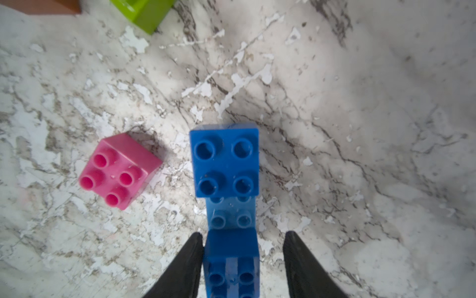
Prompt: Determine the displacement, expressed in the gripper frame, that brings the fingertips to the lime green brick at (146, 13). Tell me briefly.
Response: Roughly 4.8 cm to the left, 10.7 cm up and 4.0 cm forward.

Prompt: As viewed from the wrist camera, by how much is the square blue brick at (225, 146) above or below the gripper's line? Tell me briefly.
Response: Around 5.3 cm up, I think.

